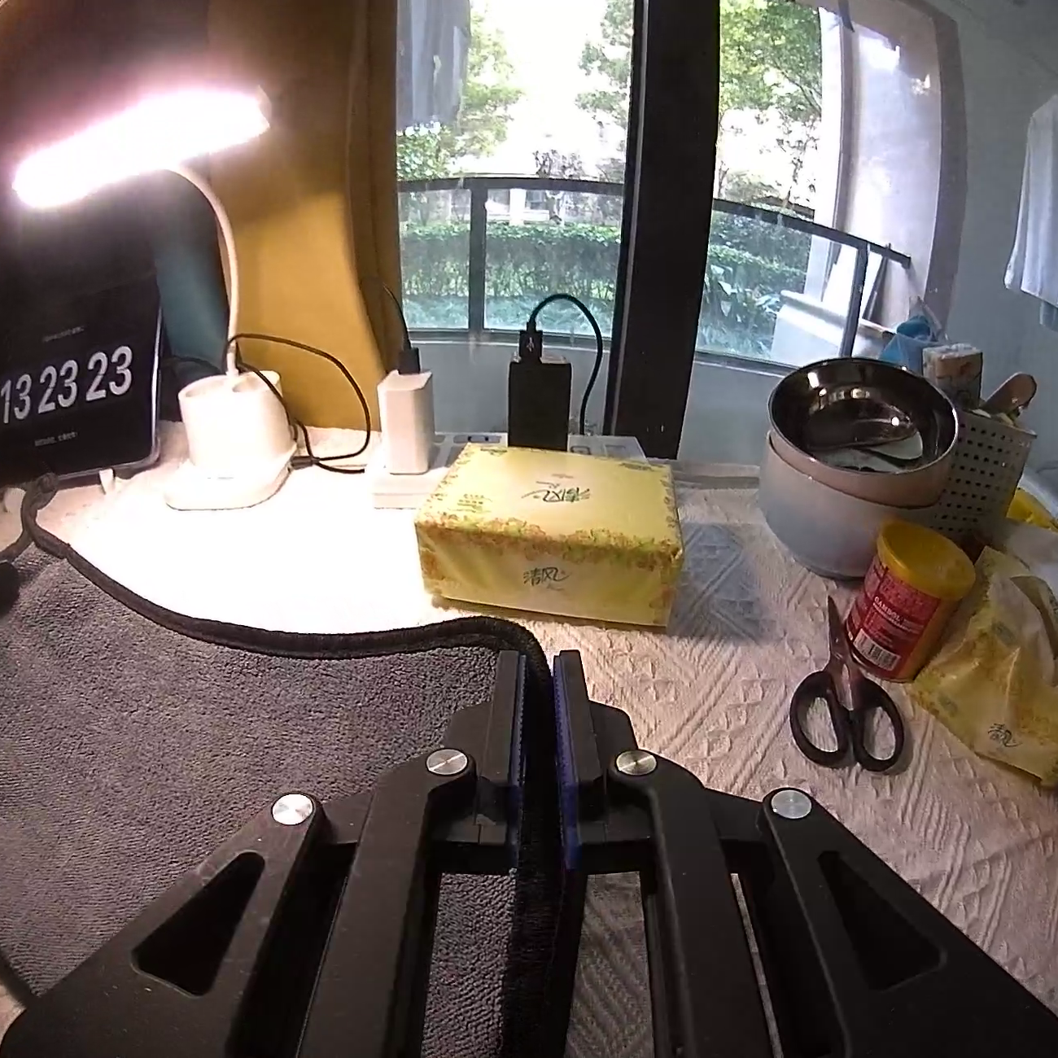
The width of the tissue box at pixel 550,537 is 12.0 cm.
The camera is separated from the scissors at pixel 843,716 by 18.0 cm.
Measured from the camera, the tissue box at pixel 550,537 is 21.5 cm away.
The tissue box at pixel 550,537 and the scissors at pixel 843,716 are 15.5 cm apart.
